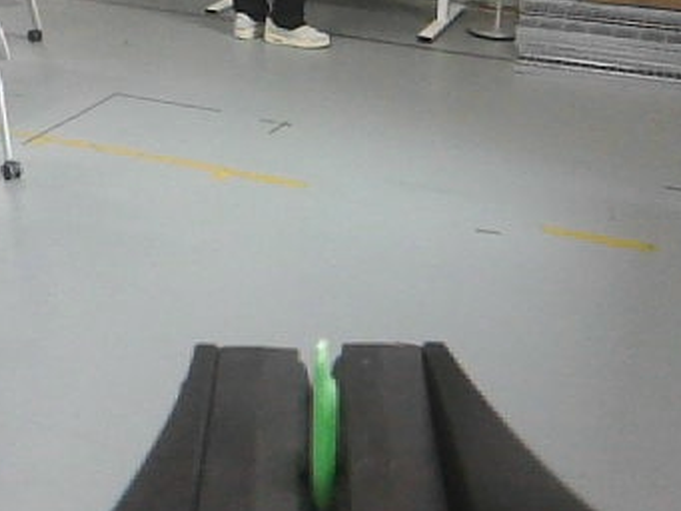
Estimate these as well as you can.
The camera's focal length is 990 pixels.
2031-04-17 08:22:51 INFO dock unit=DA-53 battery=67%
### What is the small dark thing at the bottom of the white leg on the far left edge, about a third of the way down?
A caster wheel.

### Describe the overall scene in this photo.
A dark gripper holds a thin green object above a wide grey floor marked with pieces of yellow and dark tape. In the background, someone's lower legs and shoes can be seen, along with some furniture legs and a stack of greyish material.

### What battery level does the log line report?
The log line reports a battery level of 67%.

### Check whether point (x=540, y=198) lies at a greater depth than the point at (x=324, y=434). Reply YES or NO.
YES

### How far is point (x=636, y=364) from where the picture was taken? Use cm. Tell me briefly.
Point (x=636, y=364) appears at a camera distance of 205 cm.

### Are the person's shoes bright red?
No, they are white or cream.

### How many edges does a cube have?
12 edges.

